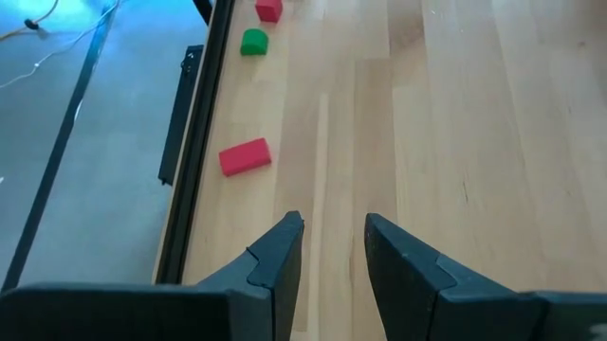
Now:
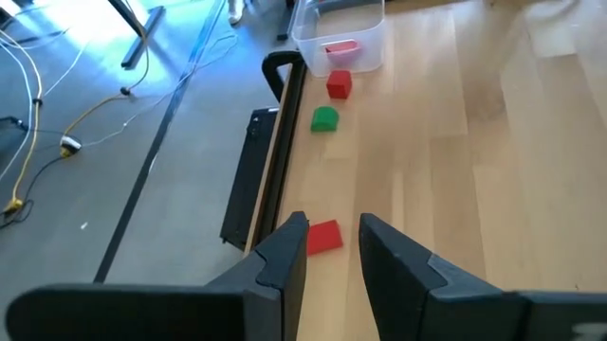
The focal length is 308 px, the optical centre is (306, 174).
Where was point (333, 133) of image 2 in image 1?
[263, 56]
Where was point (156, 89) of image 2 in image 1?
[72, 24]
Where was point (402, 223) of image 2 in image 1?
[326, 139]
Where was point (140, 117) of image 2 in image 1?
[56, 58]
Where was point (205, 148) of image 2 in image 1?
[138, 92]
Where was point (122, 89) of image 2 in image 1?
[28, 22]
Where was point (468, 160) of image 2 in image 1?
[387, 81]
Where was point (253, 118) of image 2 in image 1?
[188, 54]
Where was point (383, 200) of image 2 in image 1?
[310, 119]
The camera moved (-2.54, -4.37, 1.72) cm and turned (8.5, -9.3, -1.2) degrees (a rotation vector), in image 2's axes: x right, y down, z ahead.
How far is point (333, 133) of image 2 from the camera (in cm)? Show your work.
Same point in image 1: (263, 56)
Lens distortion: small
Corrected for the turn = (263, 56) rotated by (-8.5, 9.3, 1.2) degrees = (316, 106)
Shift in y = 106 − 133 = -27 px
Pixels from centre = 106 − 174 = -68 px
Depth = (focal length × move down − pixels from centre × move ahead) ÷ shift = (308 × (-4.37) − (-68) × 1.72) ÷ (-27) = (-1345.96 − (-116.96)) ÷ (-27) = -1229 ÷ (-27) = 45.5 cm
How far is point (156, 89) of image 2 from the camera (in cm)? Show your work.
Same point in image 1: (72, 24)
Lens distortion: small
Corrected for the turn = (72, 24) rotated by (-8.5, 9.3, 1.2) degrees = (155, 85)
Shift in y = 85 − 89 = -4 px, too small to triangulate
Depth ≈ 220.8 cm
